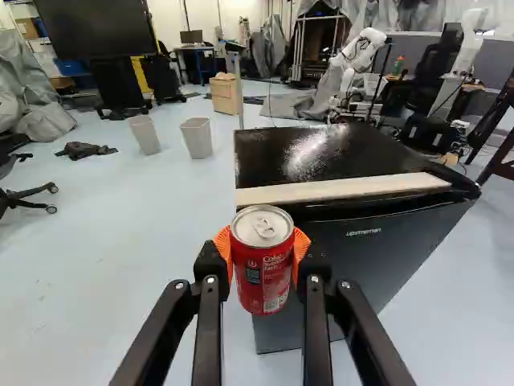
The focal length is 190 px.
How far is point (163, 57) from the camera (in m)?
3.939
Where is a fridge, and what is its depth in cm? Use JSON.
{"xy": [361, 250], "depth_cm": 41.1}
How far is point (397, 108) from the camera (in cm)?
249.4
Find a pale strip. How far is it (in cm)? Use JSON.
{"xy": [346, 190], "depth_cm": 37.4}
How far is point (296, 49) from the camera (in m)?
4.755
